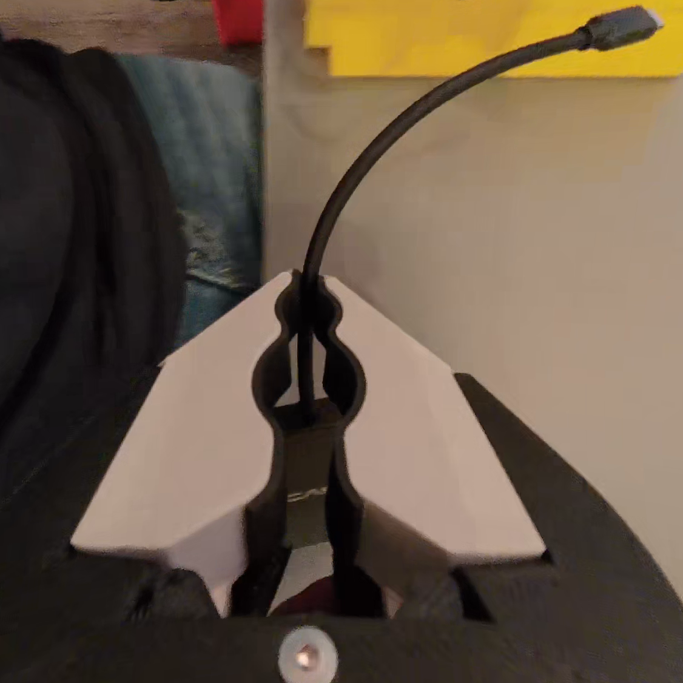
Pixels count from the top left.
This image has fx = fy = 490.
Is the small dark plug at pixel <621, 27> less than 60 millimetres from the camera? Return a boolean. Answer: False
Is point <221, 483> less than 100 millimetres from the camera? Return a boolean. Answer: True
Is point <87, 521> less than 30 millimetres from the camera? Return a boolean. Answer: False
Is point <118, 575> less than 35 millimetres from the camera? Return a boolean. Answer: False
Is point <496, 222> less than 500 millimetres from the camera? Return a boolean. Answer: True
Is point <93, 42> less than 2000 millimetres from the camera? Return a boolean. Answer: True
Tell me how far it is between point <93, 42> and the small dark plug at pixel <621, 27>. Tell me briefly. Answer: Around 1829 millimetres, point to point.
